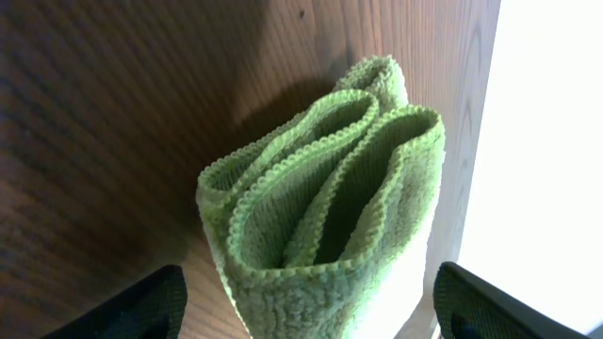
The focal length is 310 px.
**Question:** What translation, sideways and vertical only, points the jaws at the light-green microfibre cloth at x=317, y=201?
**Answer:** Right by 0.005m, up by 0.024m.

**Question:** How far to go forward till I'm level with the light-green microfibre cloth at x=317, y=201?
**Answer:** Approximately 0.007m.

